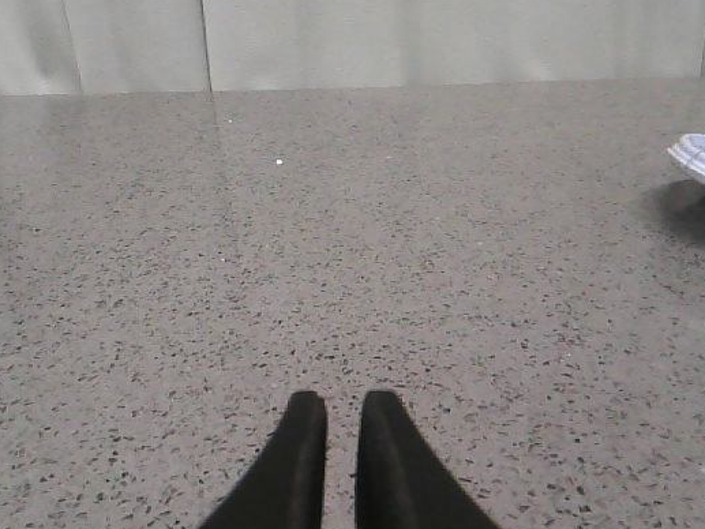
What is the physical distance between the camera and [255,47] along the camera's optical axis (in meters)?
0.595

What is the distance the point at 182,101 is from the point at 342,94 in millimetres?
141

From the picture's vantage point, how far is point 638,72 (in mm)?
606

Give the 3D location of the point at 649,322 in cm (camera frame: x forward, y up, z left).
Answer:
(26.8, -2.3, -11.7)

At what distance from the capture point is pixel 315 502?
0.080 meters

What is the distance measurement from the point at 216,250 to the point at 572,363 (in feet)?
0.581

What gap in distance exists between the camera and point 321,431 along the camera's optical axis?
0.097 metres

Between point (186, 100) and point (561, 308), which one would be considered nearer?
point (561, 308)

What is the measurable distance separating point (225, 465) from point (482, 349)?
0.342ft

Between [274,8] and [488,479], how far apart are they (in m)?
0.485

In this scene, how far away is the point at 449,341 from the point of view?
0.856 ft

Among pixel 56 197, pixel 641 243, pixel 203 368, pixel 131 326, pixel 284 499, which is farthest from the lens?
pixel 56 197

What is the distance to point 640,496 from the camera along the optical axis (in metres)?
0.194

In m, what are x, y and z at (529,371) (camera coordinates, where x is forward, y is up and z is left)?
(0.244, -0.038, -0.064)

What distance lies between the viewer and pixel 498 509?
0.192 meters

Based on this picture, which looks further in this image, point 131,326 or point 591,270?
point 591,270

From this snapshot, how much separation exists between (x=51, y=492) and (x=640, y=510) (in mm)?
169

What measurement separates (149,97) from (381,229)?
346 mm

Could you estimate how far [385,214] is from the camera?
1.198 ft

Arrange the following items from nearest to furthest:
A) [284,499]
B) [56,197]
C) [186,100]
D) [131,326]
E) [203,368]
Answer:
[284,499], [203,368], [131,326], [56,197], [186,100]

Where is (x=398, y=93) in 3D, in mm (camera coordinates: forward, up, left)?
(586, 150, -41)

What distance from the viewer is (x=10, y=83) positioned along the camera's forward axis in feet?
2.046

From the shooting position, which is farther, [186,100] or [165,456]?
[186,100]
